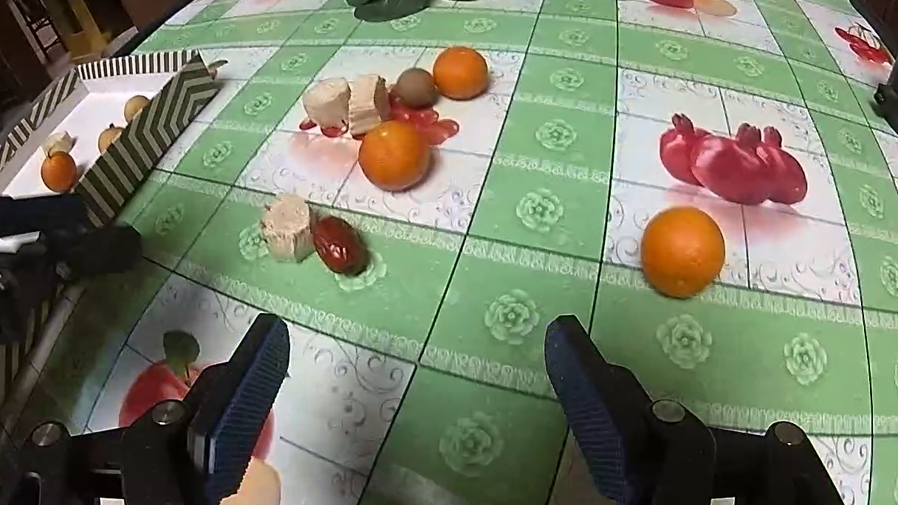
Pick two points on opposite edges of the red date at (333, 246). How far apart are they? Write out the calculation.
Real size: about 1.9 cm
Edge pixels: (319, 255), (359, 232)
Size in the image = sqrt((359 - 319)^2 + (255 - 232)^2) = 46 px
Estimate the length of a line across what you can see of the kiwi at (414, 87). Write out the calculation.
Real size: about 2.4 cm
Edge pixels: (400, 73), (432, 105)
Size in the image = sqrt((432 - 400)^2 + (105 - 73)^2) = 45 px
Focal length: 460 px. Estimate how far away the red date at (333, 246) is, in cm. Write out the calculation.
Distance = focal length * real size / size in the image = 460 * 1.9 / 46 = 19.0 cm
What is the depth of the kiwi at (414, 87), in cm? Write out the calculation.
Distance = focal length * real size / size in the image = 460 * 2.4 / 45 = 24.5 cm
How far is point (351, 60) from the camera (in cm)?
30.2
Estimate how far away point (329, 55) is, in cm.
31.4
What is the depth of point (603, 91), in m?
0.237
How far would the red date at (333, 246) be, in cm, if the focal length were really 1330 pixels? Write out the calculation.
Distance = focal length * real size / size in the image = 1330 * 1.9 / 46 = 54.9 cm
